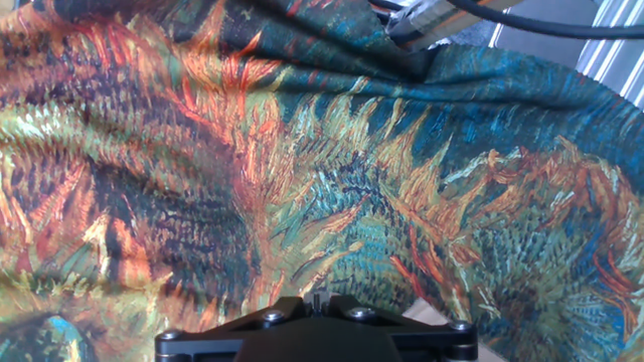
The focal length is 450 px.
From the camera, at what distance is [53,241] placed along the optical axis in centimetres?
41.2

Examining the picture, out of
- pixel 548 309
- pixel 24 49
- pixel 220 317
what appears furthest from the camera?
pixel 548 309

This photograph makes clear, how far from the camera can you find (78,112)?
0.407 metres

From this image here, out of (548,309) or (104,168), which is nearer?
(104,168)

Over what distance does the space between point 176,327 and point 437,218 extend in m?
0.291

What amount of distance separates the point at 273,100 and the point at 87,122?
16.9cm

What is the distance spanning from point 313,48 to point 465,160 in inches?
8.05

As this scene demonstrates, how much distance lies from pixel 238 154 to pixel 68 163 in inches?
5.93

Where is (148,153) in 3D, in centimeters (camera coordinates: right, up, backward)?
(-16.4, 2.2, -42.3)

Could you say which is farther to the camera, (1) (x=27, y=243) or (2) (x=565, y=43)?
(2) (x=565, y=43)

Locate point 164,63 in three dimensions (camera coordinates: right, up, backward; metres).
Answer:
(-0.147, 0.103, -0.417)

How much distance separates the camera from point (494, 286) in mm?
516

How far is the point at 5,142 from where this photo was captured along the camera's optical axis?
1.312 feet

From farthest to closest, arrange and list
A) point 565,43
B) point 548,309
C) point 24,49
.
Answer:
point 548,309
point 565,43
point 24,49

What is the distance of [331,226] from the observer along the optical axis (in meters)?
0.473

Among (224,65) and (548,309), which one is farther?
(548,309)

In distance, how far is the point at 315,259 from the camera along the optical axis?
47.1cm

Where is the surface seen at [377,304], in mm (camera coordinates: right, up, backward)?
(57, -137, -490)

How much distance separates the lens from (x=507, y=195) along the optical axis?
514mm

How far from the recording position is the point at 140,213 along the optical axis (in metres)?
0.433

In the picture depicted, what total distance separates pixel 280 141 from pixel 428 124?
6.36 inches

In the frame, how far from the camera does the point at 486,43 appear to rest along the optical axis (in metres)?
0.483

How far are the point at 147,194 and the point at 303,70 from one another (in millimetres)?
188
